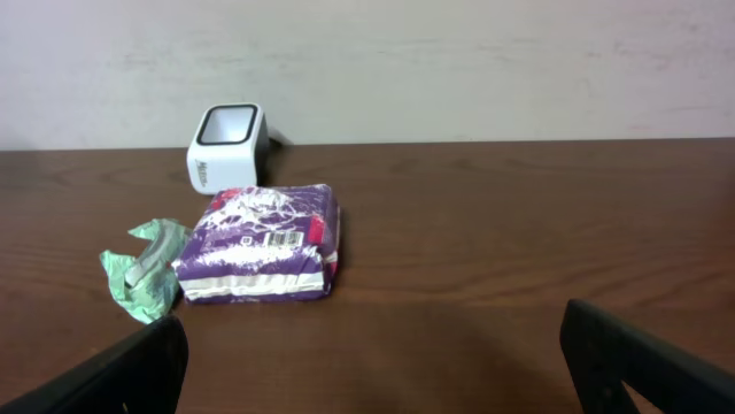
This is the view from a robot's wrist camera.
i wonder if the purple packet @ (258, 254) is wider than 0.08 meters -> Yep.
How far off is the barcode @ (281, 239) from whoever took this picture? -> 0.310 meters.
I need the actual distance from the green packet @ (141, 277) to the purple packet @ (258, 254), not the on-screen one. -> 0.100 meters.
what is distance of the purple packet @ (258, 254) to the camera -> 0.301 meters.
